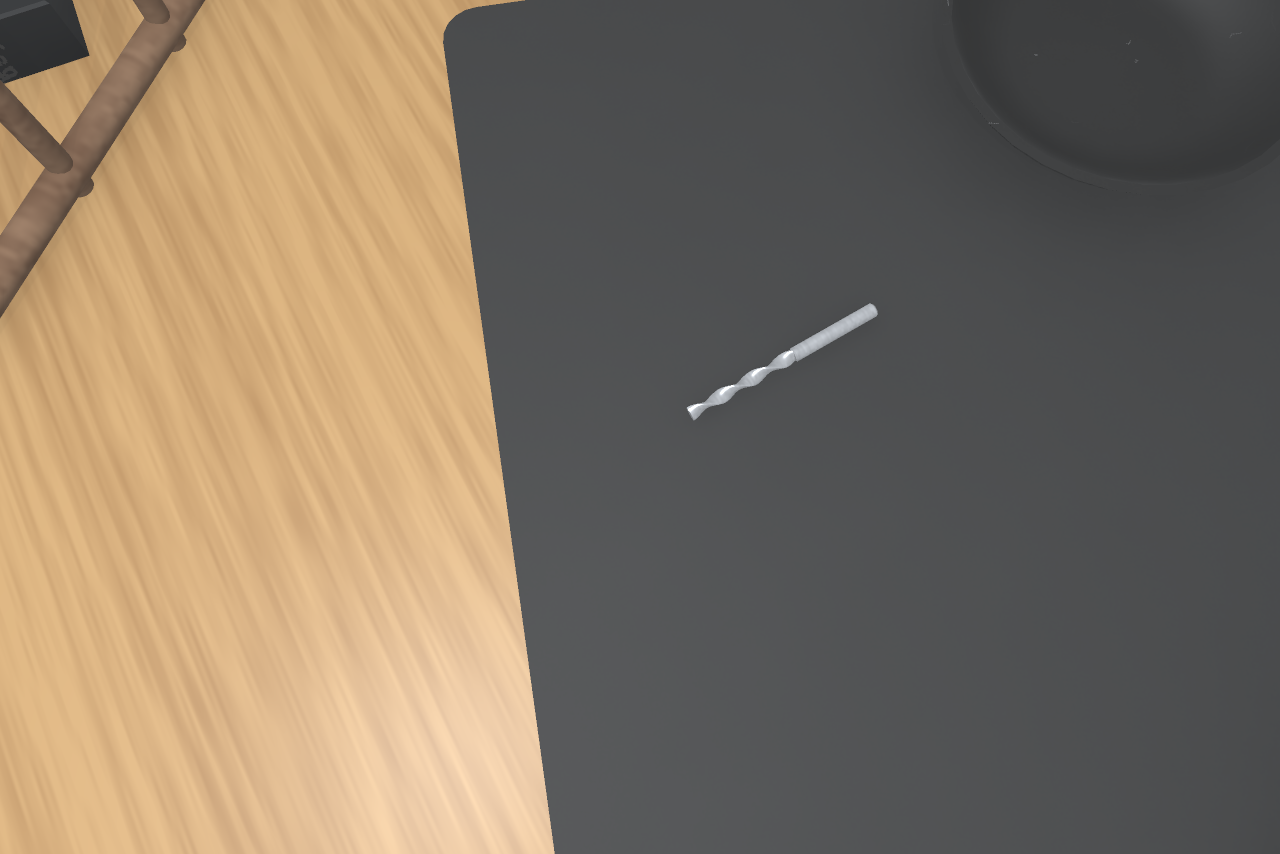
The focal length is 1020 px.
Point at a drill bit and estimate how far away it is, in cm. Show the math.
Location: (788, 357)
Endpoints: (690, 413), (875, 308)
Size in the image = √((875 − 690)² + (413 − 308)²) = 213 px
True size ≈ 5.6 cm
Depth = focal length × true size / size in the image = 1020 × 5.6 / 213 = 26.8 cm
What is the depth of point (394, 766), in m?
0.232
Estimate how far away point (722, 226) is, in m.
0.276
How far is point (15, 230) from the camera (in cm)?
26.1
